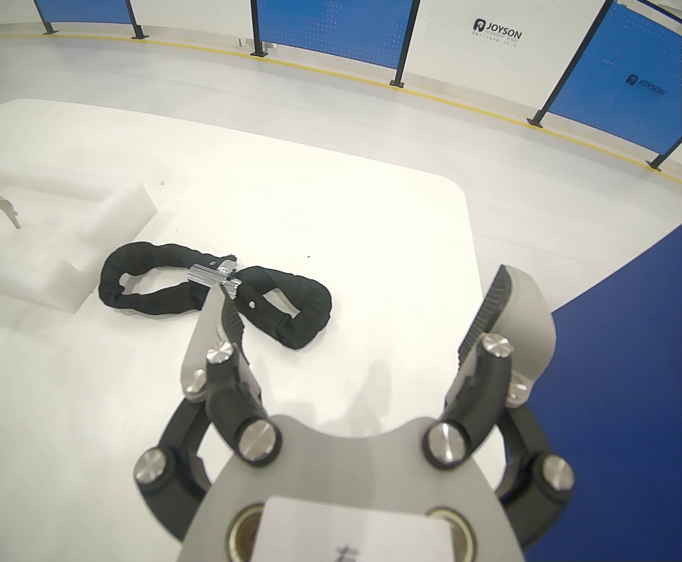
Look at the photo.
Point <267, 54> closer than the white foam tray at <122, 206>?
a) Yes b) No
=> b) No
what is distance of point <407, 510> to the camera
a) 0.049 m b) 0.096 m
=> a) 0.049 m
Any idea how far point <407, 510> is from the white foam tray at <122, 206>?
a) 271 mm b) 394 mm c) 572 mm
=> b) 394 mm
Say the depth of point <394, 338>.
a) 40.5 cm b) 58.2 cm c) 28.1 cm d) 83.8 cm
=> c) 28.1 cm
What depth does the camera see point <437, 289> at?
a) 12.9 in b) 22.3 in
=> a) 12.9 in
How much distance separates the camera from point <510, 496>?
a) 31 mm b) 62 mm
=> b) 62 mm
